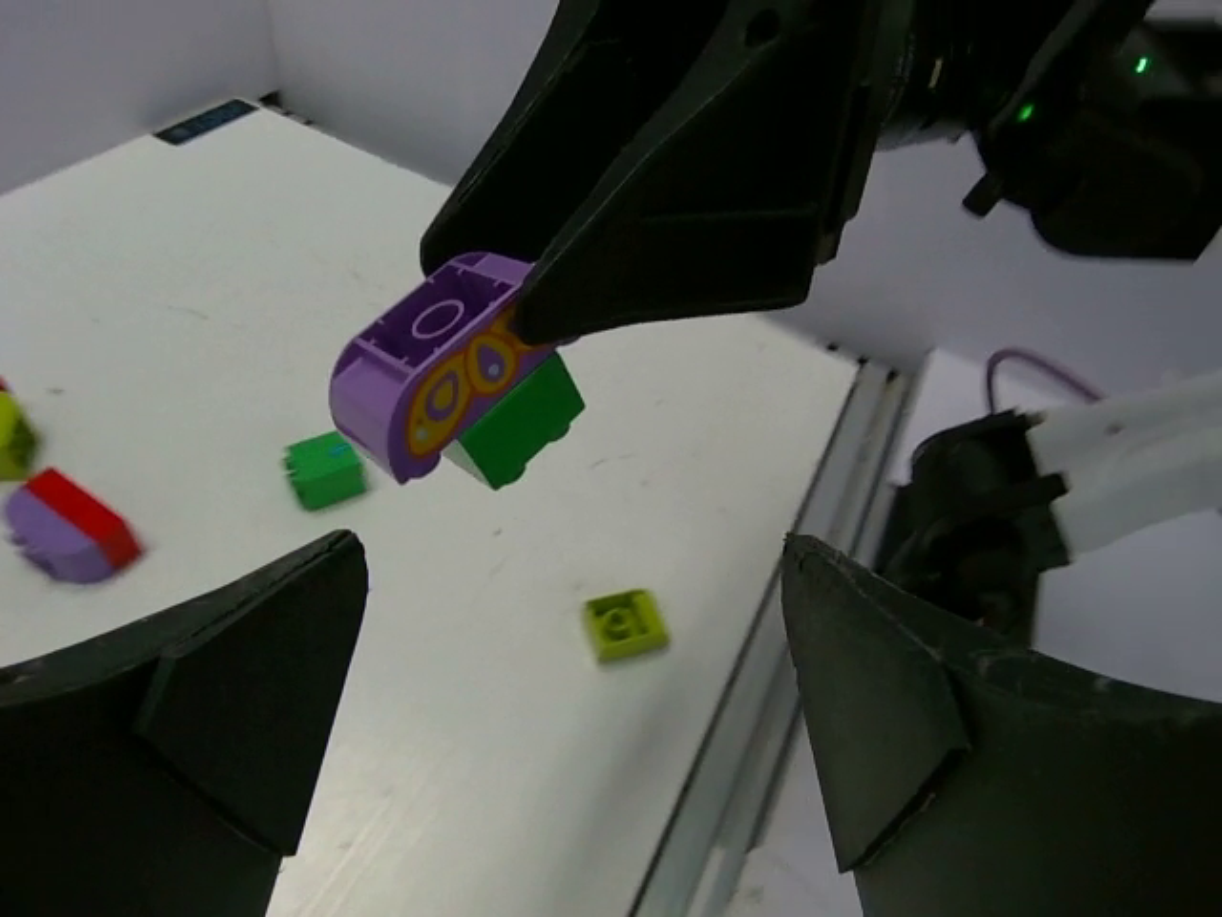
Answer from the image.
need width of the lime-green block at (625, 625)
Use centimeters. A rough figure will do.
Around 4 centimeters across.
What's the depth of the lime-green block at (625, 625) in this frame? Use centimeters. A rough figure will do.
I'd estimate 45 centimeters.
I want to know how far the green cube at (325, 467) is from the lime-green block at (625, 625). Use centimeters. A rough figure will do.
Roughly 21 centimeters.
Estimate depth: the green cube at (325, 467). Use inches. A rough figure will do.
About 18 inches from the camera.
